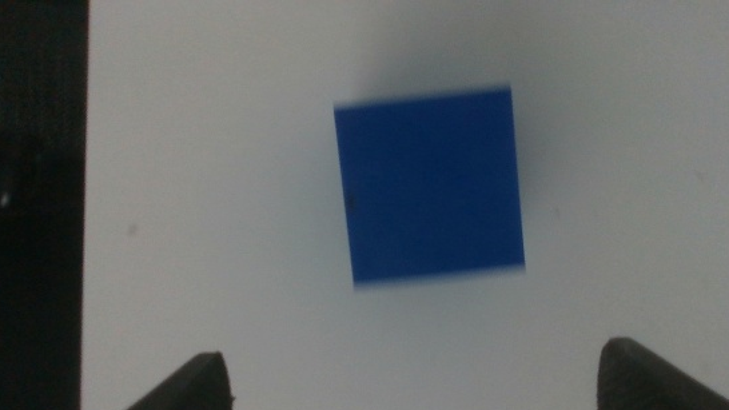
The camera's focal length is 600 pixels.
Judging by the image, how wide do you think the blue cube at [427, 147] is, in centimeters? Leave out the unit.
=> 5.0
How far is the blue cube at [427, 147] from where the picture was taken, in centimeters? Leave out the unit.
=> 16.9
